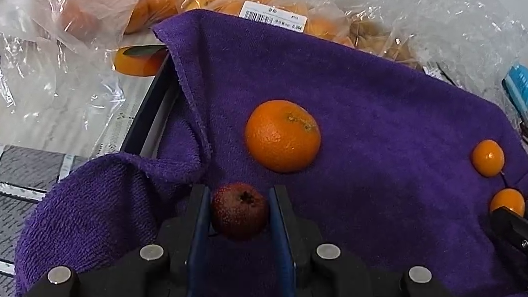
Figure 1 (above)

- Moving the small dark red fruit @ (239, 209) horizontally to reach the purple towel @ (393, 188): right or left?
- Right
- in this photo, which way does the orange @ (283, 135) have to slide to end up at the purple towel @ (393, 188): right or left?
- Right
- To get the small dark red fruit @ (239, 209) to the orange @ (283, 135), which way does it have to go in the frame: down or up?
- Up
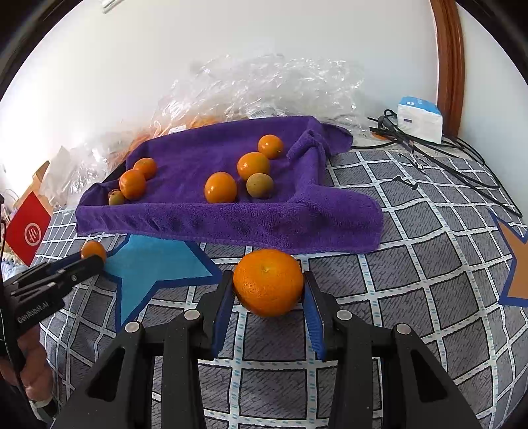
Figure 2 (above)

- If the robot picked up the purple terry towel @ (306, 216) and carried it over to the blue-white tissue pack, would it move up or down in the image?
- Up
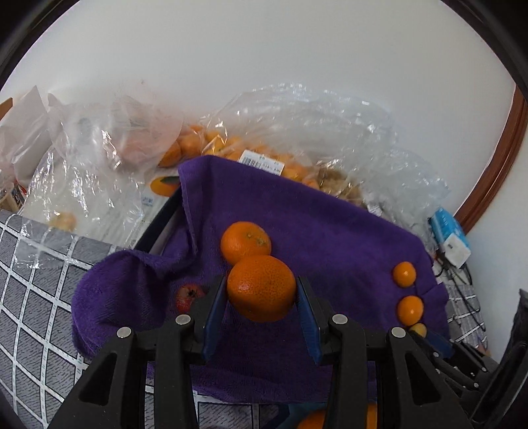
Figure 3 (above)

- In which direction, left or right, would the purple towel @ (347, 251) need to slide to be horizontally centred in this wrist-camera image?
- Left
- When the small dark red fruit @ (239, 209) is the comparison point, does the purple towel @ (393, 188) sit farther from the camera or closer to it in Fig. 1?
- Farther
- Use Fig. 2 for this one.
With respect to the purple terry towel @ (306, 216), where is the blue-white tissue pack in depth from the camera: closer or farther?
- Farther
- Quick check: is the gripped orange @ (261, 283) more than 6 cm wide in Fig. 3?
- No
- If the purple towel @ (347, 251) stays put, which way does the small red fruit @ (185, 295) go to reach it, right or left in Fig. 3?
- Right
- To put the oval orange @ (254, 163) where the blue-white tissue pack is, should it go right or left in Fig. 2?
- Right
